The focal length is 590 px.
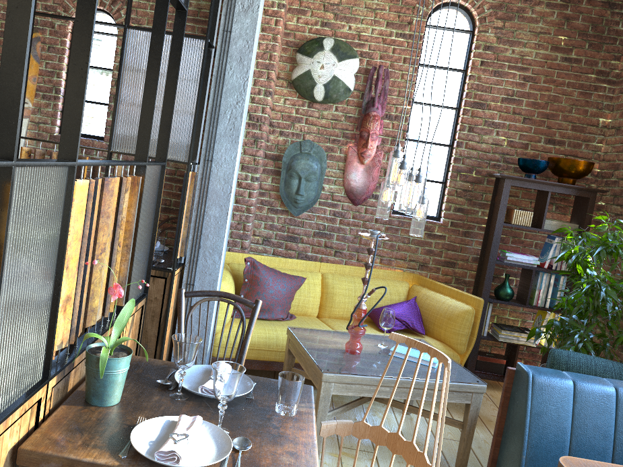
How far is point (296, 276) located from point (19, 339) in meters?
3.10

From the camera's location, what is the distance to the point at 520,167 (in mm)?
4667

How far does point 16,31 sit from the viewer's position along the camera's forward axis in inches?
44.8

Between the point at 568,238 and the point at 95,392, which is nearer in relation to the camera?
the point at 95,392

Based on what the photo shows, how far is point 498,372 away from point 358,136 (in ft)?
7.14

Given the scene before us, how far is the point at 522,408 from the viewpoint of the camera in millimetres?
2505

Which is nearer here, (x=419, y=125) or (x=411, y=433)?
(x=411, y=433)

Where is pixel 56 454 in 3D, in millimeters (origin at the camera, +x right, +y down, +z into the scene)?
(-620, 539, 1420)

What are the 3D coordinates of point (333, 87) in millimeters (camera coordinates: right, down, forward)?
(173, -1167, 4718)

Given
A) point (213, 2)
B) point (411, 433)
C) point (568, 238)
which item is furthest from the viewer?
point (568, 238)

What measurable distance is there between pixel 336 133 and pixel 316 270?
1.13 m

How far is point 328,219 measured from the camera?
4.96 metres

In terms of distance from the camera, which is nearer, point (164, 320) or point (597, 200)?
point (164, 320)

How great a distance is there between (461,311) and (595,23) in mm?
2549

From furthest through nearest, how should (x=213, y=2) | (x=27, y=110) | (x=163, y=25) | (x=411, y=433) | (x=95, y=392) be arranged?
(x=27, y=110) → (x=411, y=433) → (x=213, y=2) → (x=163, y=25) → (x=95, y=392)

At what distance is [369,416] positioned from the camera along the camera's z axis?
3851 millimetres

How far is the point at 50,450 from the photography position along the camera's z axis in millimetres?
1429

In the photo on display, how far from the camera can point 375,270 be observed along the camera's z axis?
16.1 ft

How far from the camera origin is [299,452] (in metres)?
1.66

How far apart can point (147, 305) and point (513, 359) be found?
3.00 m

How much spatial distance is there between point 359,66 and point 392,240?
1.45 meters

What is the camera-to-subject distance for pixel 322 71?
468 cm

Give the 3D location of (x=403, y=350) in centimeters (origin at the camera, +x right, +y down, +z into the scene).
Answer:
(53, 68, 352)
